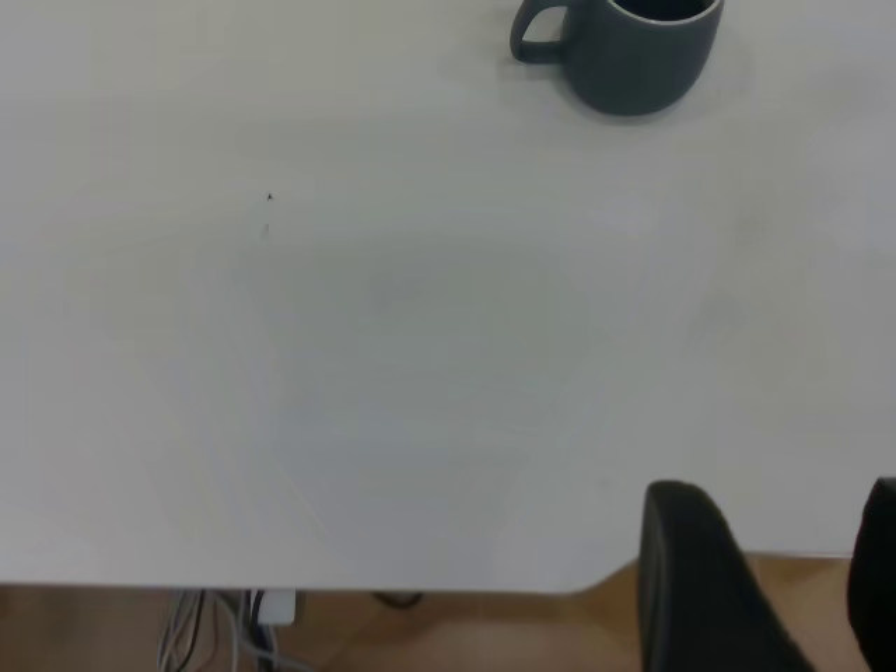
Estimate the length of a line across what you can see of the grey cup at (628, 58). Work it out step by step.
True size ≈ 12.0 cm
Opposite edges: (517, 58), (707, 58)
Size in the image = 707 - 517 = 190 px
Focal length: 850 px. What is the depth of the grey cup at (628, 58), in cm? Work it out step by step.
Distance from the camera = focal length * true size / size in the image = 850 * 12.0 / 190 = 53.7 cm
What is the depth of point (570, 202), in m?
0.537
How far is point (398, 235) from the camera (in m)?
0.526
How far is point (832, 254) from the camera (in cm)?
53.2
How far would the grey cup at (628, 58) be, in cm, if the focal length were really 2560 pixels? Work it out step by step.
Distance from the camera = focal length * true size / size in the image = 2560 * 12.0 / 190 = 161.7 cm
